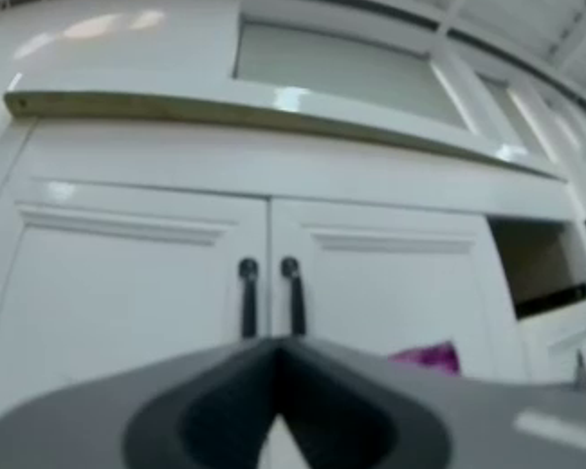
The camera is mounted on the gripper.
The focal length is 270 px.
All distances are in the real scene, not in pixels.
Euclidean the spot at (244,38)–the spot at (184,300) = 188.5 cm.
measured depth of the spot at (237,76) = 132.8 cm.
Distance (the spot at (426,323), the spot at (442,55)) = 241.9 cm.
the spot at (431,334) to the spot at (341,329) straight line = 9.7 cm.
nearest pick (the spot at (442,55), the spot at (431,334)) = The spot at (431,334).
measured depth of the spot at (426,323) = 25.4 cm.
the spot at (341,329) distance from viewpoint = 23.4 cm.
measured depth of the spot at (244,38) = 150.8 cm.
